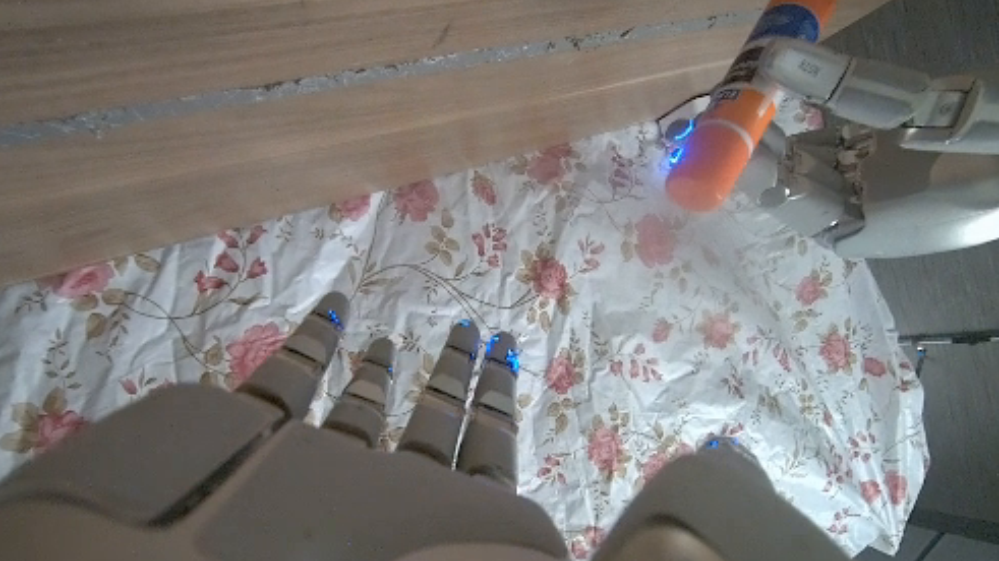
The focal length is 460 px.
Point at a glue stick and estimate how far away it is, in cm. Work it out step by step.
Pixel: (731, 125)
Opposite edges: (725, 75), (776, 104)
Size in the image = √((776 - 725)² + (104 - 75)²) = 59 px
True size ≈ 2.5 cm
Distance from the camera = focal length · true size / size in the image = 460 · 2.5 / 59 = 19.5 cm
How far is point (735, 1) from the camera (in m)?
0.408
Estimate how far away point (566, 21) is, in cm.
33.2
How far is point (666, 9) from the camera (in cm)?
37.2
